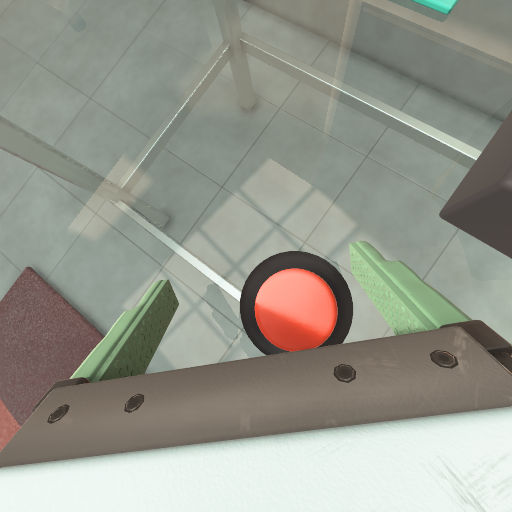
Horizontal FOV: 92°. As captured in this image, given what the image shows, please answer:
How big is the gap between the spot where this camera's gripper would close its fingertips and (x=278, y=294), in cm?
1.8

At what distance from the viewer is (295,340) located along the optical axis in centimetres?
15.0

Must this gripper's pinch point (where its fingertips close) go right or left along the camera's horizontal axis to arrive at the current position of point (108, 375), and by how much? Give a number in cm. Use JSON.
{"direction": "left", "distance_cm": 5.7}

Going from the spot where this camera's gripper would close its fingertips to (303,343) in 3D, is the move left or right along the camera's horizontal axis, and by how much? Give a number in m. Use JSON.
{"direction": "right", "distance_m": 0.027}

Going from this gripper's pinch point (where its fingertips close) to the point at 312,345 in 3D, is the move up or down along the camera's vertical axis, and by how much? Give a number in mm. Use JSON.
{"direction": "down", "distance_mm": 42}

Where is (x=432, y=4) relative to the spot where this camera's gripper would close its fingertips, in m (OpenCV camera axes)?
(0.143, -0.218, 0.049)

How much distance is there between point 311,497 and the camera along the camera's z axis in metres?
0.037

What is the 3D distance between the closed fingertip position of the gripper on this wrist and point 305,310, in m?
0.036

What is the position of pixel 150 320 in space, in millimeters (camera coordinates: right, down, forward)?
(-54, 33, 125)

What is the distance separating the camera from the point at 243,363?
6.3 cm

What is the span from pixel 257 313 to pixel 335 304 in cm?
4.9

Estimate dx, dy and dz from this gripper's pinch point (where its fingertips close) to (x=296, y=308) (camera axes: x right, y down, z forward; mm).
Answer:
(23, 20, 0)

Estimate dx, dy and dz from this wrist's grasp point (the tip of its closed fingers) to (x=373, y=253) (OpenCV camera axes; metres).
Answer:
(0.058, -0.013, -0.028)

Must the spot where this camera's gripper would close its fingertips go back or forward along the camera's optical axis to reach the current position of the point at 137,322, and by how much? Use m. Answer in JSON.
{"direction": "back", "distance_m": 0.036}

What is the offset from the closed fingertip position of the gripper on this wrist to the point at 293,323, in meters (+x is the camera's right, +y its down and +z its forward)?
(0.021, 0.030, -0.001)

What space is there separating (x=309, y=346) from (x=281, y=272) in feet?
0.157

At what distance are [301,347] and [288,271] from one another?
47mm

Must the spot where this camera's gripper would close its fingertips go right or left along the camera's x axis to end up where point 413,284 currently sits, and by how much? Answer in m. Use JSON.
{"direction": "right", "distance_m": 0.060}

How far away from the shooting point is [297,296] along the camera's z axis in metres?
0.153

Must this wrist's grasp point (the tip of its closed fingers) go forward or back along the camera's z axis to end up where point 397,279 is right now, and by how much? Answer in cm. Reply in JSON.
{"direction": "back", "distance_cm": 5.2}
